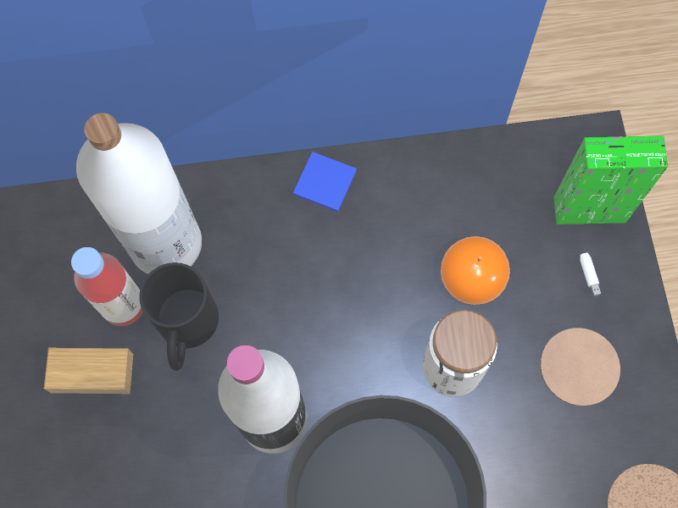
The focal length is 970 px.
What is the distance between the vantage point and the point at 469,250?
1.079 metres

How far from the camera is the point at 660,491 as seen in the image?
3.464 ft

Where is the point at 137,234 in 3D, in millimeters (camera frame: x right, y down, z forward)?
(-210, -20, 1007)

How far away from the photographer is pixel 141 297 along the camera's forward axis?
3.409 feet

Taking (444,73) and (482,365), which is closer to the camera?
(482,365)

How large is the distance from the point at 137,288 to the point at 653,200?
144.2 cm

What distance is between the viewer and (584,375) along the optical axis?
3.603ft

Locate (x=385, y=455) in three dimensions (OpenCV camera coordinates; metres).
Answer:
(0.051, 0.224, 1.073)

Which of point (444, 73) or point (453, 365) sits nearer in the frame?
point (453, 365)

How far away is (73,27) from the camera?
1421mm

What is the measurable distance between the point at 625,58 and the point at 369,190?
4.438 feet

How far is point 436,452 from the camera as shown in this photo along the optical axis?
3.521 feet

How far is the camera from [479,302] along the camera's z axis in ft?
3.587

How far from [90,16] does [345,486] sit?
78.1 centimetres

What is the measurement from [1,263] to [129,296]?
0.649 ft

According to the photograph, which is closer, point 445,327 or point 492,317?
point 445,327

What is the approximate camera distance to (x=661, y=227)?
85.24 inches
